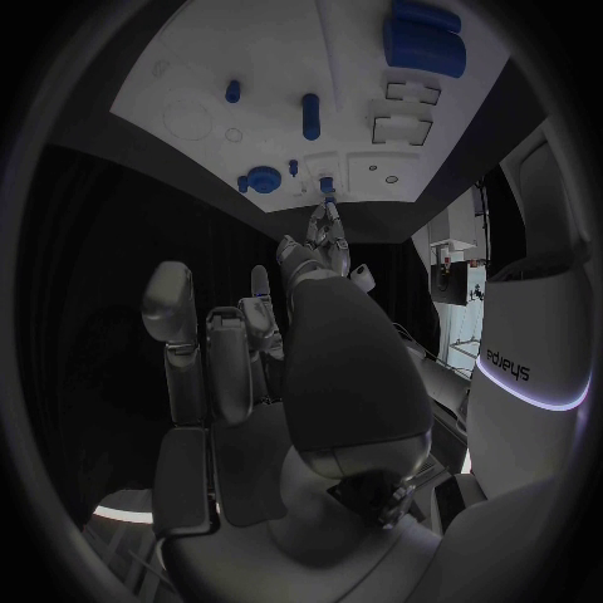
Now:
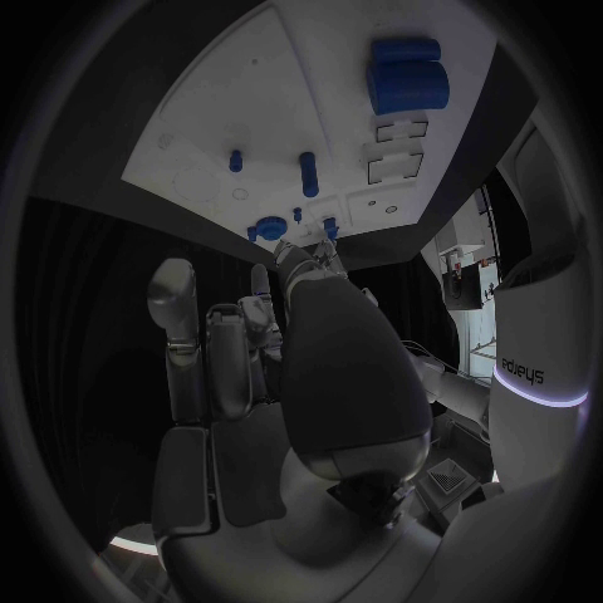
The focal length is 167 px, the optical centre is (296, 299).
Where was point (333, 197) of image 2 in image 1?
[333, 154]
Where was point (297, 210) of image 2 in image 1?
[293, 162]
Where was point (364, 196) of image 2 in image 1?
[366, 159]
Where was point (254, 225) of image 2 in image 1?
[246, 174]
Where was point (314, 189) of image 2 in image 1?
[315, 132]
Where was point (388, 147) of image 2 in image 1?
[397, 107]
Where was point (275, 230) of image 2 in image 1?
[268, 182]
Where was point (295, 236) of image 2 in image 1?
[289, 194]
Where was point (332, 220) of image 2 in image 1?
[329, 180]
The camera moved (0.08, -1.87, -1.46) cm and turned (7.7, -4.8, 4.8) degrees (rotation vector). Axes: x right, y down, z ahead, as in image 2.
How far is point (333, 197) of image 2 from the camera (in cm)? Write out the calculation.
Match in image 1: (333, 154)
Lens distortion: too large to triangulate
Depth by eye ≈ 23.4 cm
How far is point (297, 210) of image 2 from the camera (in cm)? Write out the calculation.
Match in image 1: (293, 162)
Lens distortion: too large to triangulate
Depth by eye ≈ 25.5 cm
